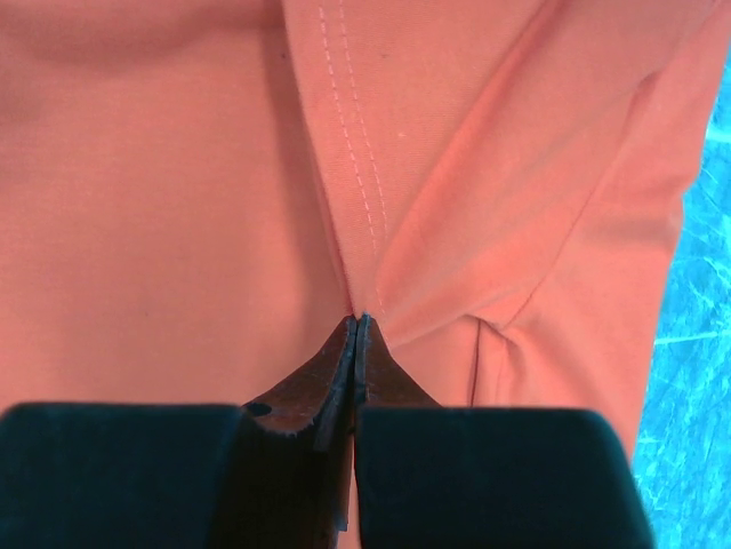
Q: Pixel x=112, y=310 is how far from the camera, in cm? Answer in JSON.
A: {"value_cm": 16}
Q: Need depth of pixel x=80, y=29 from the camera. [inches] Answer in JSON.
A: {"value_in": 6}
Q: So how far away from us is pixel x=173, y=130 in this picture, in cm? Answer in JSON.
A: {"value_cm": 15}
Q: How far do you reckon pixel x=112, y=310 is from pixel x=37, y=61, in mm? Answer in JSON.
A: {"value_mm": 85}
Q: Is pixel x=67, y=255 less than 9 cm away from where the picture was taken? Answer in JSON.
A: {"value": false}
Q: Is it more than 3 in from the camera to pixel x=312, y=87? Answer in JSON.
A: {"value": true}
